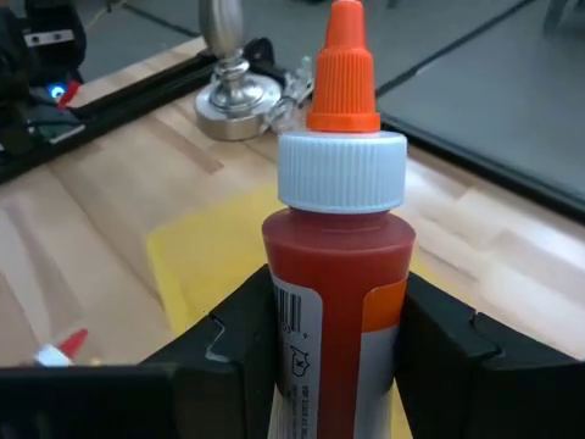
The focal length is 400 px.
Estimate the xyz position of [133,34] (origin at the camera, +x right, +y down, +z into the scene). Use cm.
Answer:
(-120.8, -140.5, 299.5)

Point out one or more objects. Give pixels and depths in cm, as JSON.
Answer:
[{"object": "red food-coloring bottle", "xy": [333, 262], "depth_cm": 7.6}]

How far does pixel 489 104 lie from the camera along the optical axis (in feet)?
6.722

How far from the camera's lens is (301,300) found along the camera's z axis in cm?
8.0

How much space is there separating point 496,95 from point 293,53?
130.9cm

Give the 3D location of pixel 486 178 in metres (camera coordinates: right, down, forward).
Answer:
(0.222, -0.047, 0.445)

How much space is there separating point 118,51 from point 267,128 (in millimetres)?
2755

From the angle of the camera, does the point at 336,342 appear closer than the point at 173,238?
Yes

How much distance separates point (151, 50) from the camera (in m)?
2.746

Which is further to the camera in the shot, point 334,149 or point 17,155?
point 17,155

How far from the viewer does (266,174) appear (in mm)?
491

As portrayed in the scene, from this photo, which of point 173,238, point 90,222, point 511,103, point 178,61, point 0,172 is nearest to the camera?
point 173,238

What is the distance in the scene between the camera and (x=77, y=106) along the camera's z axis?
2.055 feet

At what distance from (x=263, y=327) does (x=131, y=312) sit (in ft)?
1.107

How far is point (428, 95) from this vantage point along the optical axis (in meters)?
2.162

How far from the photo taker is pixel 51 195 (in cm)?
50.0

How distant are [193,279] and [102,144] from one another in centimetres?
30.3

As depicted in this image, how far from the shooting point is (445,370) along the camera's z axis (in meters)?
0.073
